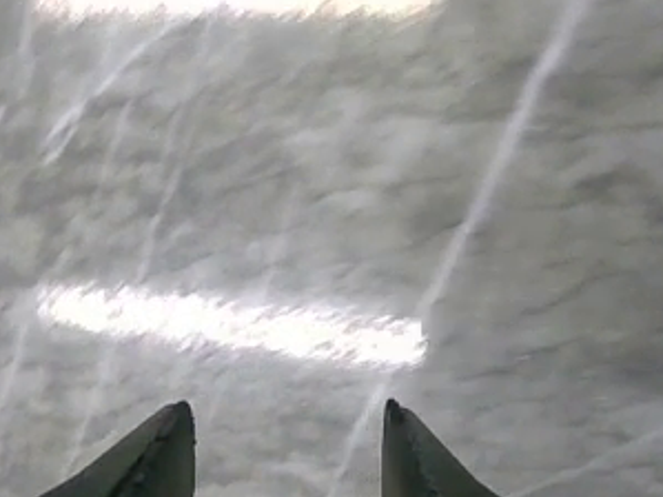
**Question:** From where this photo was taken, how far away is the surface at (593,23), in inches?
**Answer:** The surface at (593,23) sits about 7.7 in away.

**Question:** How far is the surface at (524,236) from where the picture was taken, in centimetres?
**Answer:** 20.9 cm from the camera.

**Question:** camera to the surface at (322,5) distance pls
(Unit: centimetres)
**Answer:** That's 21.3 cm.

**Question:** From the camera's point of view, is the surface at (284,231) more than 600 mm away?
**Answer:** no

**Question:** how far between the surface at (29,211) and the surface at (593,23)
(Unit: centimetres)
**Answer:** Straight line: 15.7 cm.

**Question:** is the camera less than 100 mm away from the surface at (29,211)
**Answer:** no

